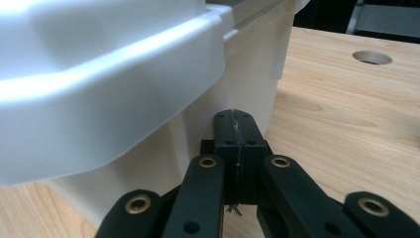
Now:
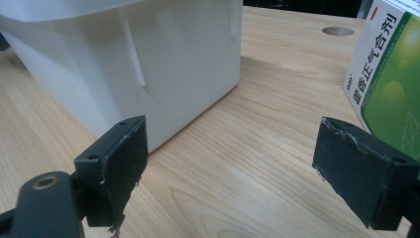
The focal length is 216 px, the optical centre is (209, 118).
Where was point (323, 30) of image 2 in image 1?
[353, 55]
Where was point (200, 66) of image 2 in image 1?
hidden
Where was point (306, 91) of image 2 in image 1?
[375, 158]
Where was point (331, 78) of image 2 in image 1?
[398, 134]
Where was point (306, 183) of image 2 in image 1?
out of view
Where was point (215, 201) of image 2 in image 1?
out of view
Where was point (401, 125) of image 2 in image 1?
out of view
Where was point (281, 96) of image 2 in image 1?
[344, 168]
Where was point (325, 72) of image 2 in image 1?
[385, 123]
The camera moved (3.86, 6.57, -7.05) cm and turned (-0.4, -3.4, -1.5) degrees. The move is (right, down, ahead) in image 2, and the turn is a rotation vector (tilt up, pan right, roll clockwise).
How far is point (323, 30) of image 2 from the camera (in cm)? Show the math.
Same point in image 1: (353, 55)
Lens distortion: small
Corrected for the turn = (353, 55) rotated by (0.4, 3.4, 1.5) degrees = (374, 55)
Shift in x = 374 - 323 = 51 px
Pixels from centre = 374 - 209 = 165 px
Depth = (focal length * move right - pixels from centre * move ahead) / shift = (216 * 3.86 - 165 * (-7.05)) / 51 = (833.76 - (-1163.25)) / 51 = 1997.01 / 51 = 39.2 cm
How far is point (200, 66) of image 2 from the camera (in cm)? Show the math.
Same point in image 1: hidden, so can't triangulate
Depth by eye: about 18.9 cm
